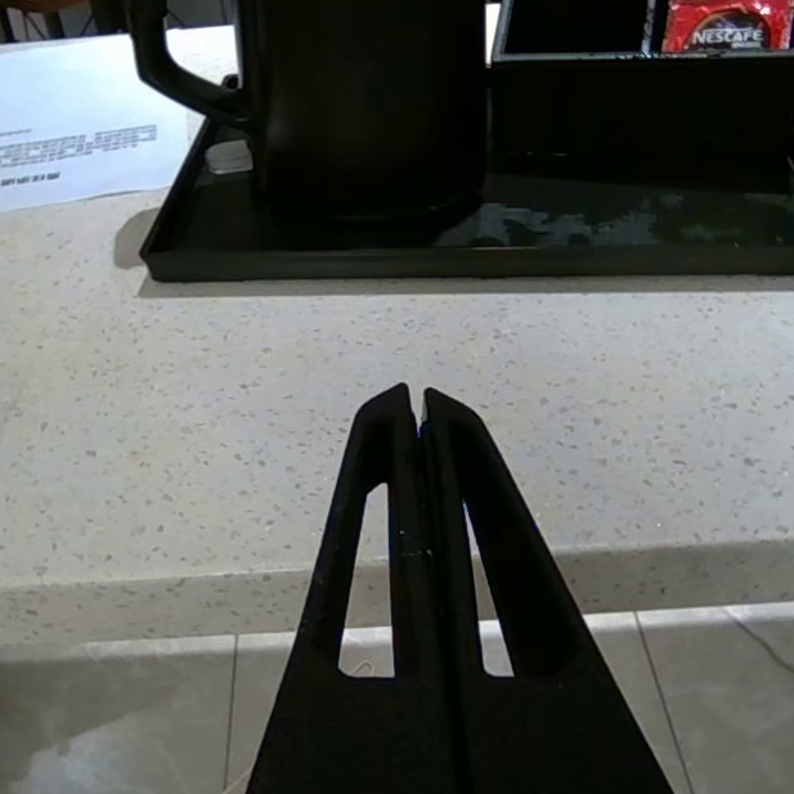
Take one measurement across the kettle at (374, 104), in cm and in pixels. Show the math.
Actual size ~ 16.1 cm
Endpoints: (182, 104), (485, 104)
Size in pixels = 485 - 182 = 303 px
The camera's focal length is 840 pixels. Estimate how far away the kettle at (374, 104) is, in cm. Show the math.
Depth = focal length * actual size / size in pixels = 840 * 16.1 / 303 = 44.6 cm
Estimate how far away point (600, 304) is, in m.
0.39
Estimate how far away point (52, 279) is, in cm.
44.3
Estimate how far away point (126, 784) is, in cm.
111.2
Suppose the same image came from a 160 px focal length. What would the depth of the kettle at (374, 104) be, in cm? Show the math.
Depth = focal length * actual size / size in pixels = 160 * 16.1 / 303 = 8.5 cm
